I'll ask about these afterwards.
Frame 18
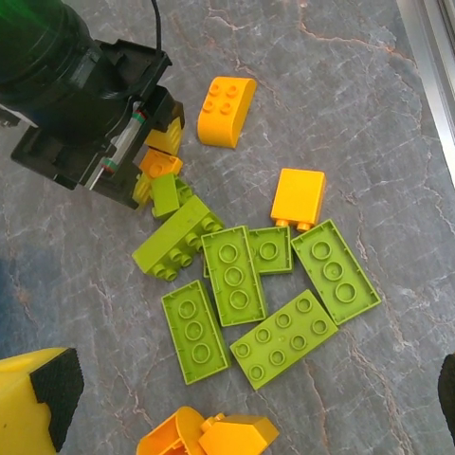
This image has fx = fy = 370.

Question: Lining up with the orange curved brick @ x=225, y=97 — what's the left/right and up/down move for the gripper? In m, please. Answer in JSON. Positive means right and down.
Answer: {"right_m": -0.030, "down_m": -0.035}

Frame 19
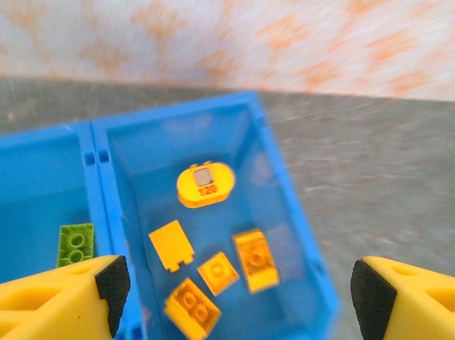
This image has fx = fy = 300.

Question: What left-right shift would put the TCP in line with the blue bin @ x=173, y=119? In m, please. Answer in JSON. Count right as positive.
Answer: {"right_m": -0.063}

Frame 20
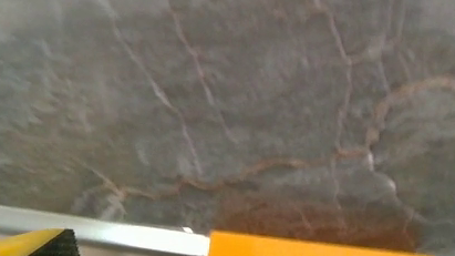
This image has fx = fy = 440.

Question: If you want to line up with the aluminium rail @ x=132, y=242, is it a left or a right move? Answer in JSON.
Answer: {"estimate": "left"}

